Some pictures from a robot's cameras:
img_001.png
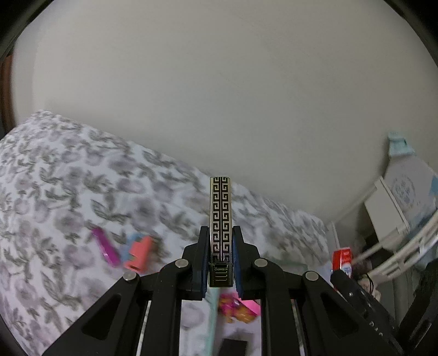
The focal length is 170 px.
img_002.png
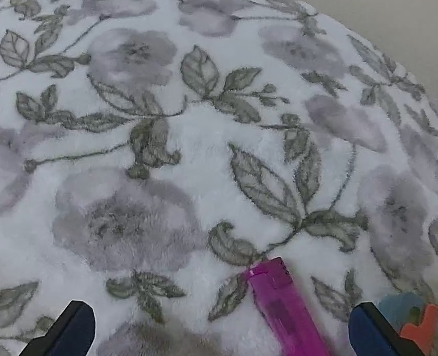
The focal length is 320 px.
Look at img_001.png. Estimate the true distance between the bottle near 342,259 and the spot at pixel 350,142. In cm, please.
They're about 38.0 centimetres apart.

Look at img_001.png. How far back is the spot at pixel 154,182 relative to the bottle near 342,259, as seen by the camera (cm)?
Depth difference is 22.9 centimetres.

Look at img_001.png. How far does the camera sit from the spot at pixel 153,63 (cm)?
The spot at pixel 153,63 sits about 30.2 centimetres away.

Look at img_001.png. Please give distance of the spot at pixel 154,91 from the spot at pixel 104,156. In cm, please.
Roughly 20.5 centimetres in a straight line.

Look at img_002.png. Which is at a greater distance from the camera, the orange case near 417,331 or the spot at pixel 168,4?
My answer is the spot at pixel 168,4.

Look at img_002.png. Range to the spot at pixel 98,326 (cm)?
That's 12.0 centimetres.

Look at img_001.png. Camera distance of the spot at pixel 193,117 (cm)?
The spot at pixel 193,117 sits about 38.6 centimetres away.

